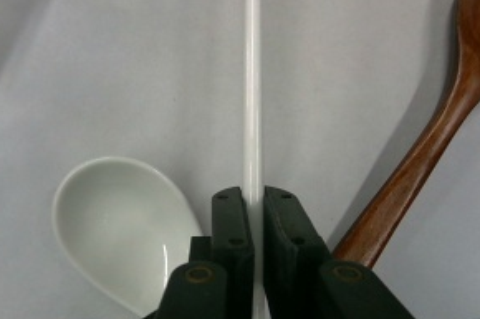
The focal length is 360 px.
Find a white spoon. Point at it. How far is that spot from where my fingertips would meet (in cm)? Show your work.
Where the fingertips would meet: pixel (251, 215), depth: about 11.4 cm
White spoon: pixel (124, 222), depth: about 11.9 cm
Ahead = object depth - fingertip depth = 11.9 - 11.4 = 0.5 cm
Right of the fingertips: about -4.2 cm
Down from the fingertips: about 0.3 cm
Total distance = sqrt(ahead^2 + right^2 + down^2) = sqrt(0.5^2 + (-4.2)^2 + 0.3^2) = 4.2 cm
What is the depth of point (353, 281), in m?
0.066
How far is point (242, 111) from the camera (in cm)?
13.2
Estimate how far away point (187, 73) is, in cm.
13.3
